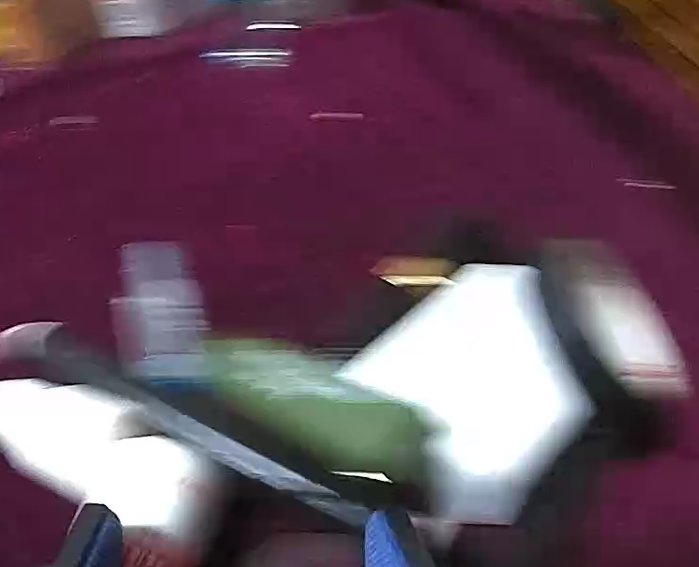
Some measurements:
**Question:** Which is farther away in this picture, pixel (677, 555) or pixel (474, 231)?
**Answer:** Pixel (474, 231)

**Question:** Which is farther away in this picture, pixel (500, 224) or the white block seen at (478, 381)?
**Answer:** Pixel (500, 224)

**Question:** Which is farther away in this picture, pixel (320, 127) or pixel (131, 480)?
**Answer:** Pixel (320, 127)

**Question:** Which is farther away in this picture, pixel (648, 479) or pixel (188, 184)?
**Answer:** Pixel (188, 184)

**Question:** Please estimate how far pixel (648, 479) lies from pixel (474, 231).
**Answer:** ~9.8 centimetres

